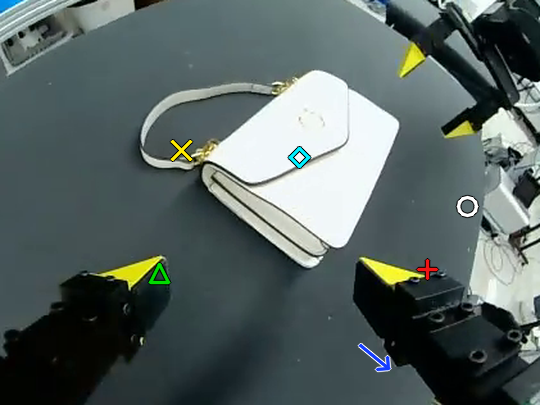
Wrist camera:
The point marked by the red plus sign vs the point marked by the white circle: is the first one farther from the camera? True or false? False
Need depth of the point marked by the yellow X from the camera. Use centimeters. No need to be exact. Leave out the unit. 26
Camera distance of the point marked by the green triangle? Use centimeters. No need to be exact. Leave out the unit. 10
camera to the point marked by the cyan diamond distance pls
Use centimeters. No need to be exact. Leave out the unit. 22
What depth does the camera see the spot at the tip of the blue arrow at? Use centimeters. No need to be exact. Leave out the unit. 22
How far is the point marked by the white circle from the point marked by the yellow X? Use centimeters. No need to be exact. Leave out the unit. 43
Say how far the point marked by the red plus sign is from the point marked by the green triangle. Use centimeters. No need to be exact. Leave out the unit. 31
